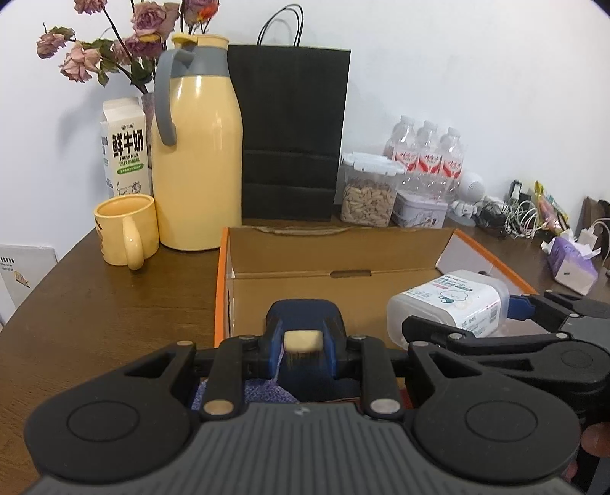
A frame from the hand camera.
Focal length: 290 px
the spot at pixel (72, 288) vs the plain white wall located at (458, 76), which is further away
plain white wall located at (458, 76)
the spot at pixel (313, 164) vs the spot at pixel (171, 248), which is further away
spot at pixel (313, 164)
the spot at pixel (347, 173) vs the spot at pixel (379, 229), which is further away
spot at pixel (347, 173)
